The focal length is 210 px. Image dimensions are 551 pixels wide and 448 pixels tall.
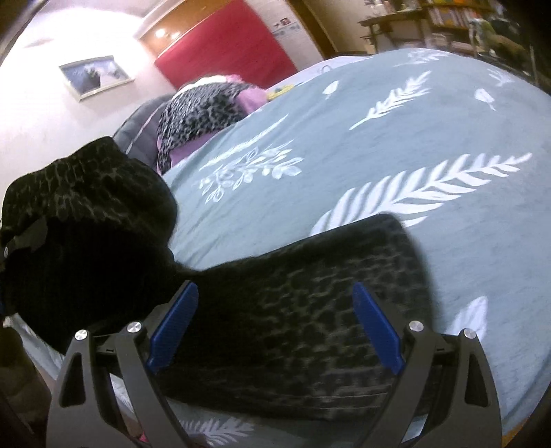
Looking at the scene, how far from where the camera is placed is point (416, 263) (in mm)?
120

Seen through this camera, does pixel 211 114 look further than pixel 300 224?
Yes

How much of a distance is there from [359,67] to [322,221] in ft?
1.91

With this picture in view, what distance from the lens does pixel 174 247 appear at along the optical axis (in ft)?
1.33

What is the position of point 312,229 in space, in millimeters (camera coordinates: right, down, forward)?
(44, 5, 241)

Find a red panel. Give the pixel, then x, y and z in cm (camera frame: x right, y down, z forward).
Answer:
(227, 52), at (-70.3, -264.5, 238.6)

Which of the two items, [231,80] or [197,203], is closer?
[197,203]

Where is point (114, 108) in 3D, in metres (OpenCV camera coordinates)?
(-1.598, -1.173, 1.429)

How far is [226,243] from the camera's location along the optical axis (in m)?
0.32

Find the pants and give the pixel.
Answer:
(293, 310)

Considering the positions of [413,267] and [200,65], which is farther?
[200,65]

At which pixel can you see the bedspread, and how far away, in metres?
(379, 138), 0.277 metres

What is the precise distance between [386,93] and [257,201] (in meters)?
0.38

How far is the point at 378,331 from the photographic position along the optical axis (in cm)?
7.5

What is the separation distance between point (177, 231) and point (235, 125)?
44.6cm

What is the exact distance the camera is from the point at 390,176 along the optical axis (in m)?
0.22

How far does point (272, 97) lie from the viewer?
1149mm

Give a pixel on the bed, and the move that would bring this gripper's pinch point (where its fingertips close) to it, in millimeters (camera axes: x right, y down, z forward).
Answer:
(321, 132), offset (93, -219, 253)

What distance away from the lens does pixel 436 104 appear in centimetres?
24.7

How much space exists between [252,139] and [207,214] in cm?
28.1

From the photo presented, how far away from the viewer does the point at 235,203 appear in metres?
0.38
